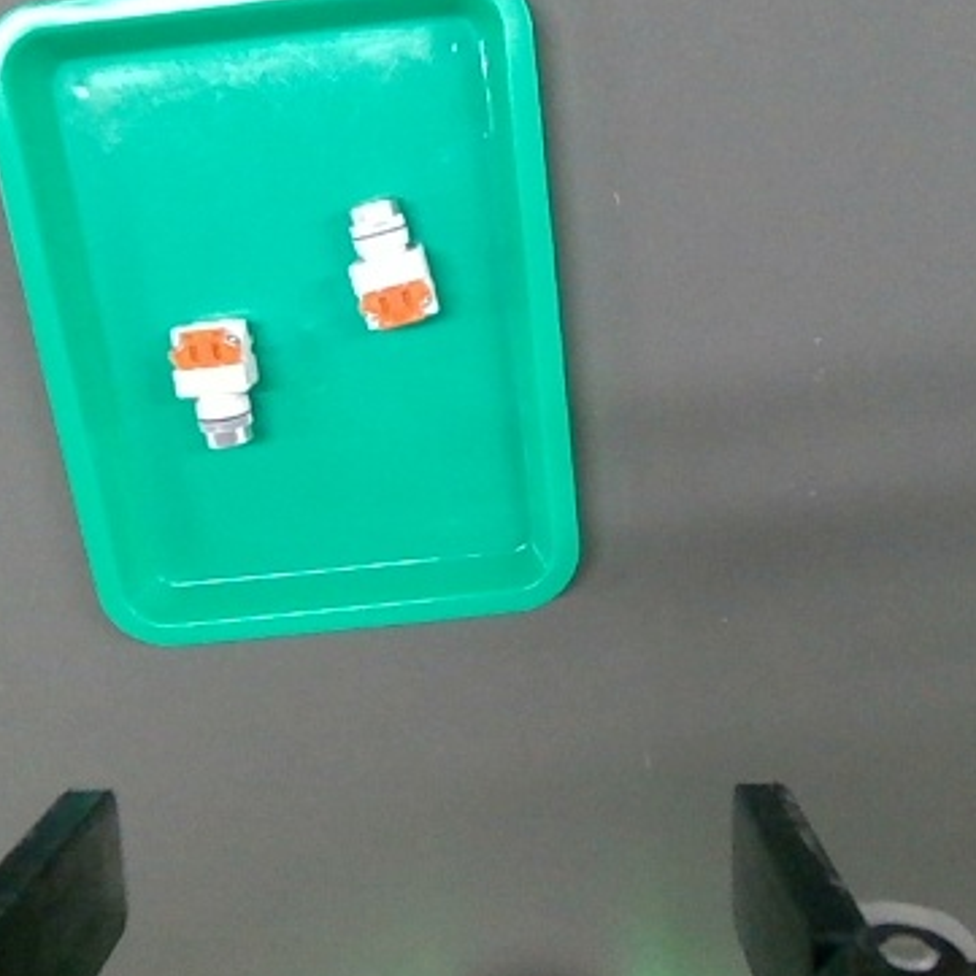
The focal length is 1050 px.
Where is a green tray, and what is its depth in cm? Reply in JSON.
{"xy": [193, 136], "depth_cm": 52.5}
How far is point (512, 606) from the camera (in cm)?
57.3
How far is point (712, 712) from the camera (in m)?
0.625
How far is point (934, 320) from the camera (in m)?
0.556
